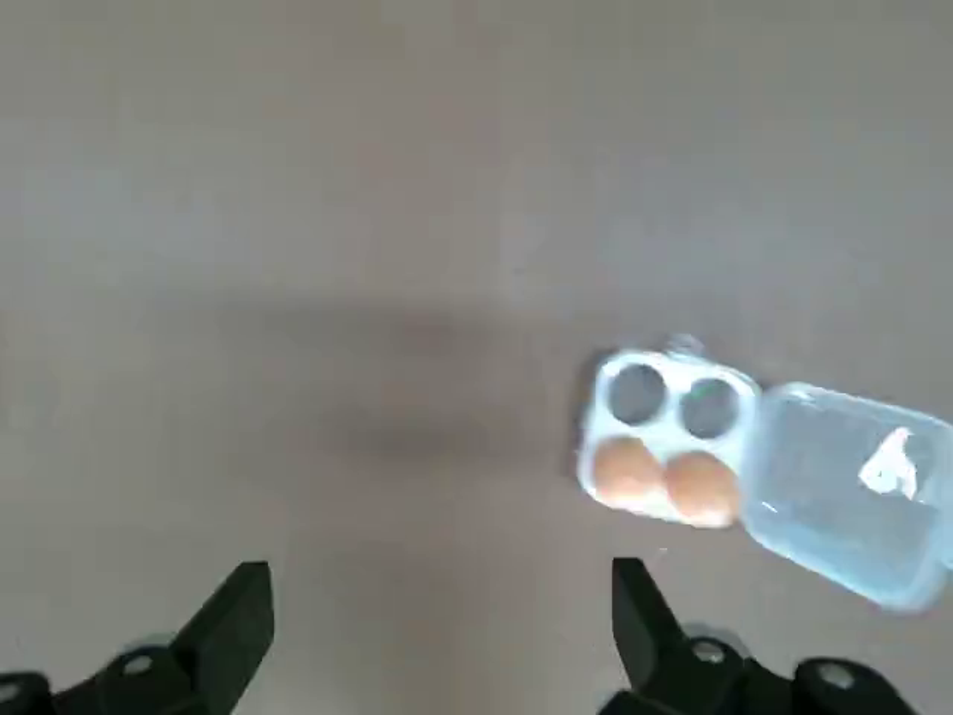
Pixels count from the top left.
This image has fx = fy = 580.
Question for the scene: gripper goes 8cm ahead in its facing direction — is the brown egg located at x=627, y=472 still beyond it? yes
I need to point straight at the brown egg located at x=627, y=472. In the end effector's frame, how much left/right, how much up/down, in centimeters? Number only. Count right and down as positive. (10.1, 3.9)
